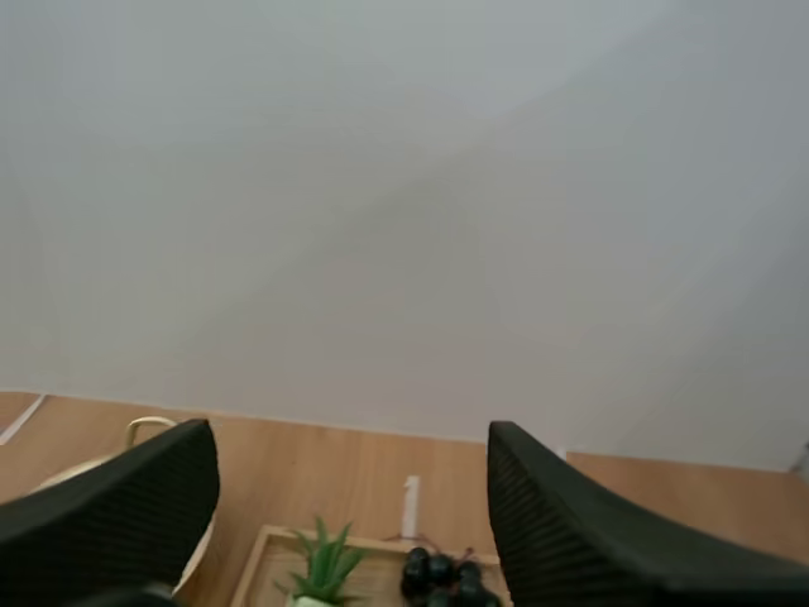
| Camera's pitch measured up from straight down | 58° |
